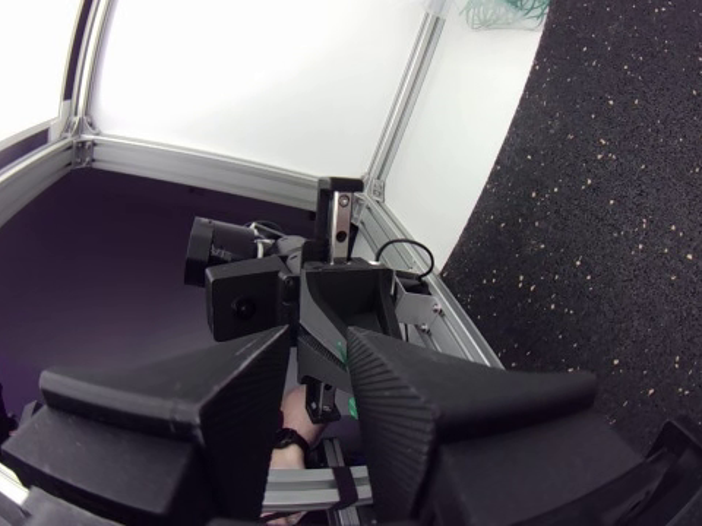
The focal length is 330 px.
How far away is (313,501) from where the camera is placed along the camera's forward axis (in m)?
0.197

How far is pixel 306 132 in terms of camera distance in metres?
0.734

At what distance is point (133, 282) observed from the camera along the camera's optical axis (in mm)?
1602

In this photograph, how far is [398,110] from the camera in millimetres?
717

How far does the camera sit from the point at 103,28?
437mm

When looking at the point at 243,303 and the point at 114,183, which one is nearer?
the point at 243,303

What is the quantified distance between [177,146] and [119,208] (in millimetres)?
1949

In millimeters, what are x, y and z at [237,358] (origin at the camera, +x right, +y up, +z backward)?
(-23, -20, -64)

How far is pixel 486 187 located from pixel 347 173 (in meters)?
0.431

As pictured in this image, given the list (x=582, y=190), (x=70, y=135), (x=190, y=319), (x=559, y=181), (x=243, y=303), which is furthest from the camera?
(x=190, y=319)

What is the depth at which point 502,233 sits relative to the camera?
0.419 meters

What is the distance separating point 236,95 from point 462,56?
0.495 m

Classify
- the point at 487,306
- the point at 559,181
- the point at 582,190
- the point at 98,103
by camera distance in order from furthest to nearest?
1. the point at 98,103
2. the point at 487,306
3. the point at 559,181
4. the point at 582,190

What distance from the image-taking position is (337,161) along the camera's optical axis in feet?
2.603

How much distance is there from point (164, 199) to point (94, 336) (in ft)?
5.450

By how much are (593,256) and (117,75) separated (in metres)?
0.919

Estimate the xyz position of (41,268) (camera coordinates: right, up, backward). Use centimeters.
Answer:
(-168.8, -5.7, -123.8)

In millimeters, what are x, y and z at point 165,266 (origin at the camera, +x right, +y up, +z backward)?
(-1139, -33, -1834)

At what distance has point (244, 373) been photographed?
0.198 ft

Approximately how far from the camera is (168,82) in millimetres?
579

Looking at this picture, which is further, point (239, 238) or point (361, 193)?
point (361, 193)

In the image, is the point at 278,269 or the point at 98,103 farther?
the point at 98,103

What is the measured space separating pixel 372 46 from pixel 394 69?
0.259 ft
